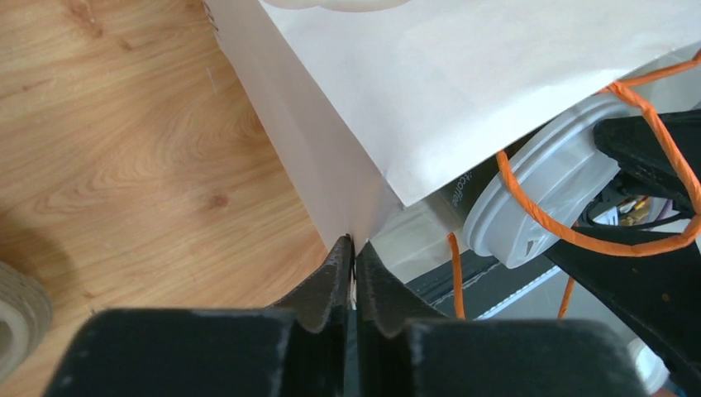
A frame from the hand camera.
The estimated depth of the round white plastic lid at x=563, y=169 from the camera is 135 mm.
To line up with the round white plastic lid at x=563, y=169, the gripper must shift right.
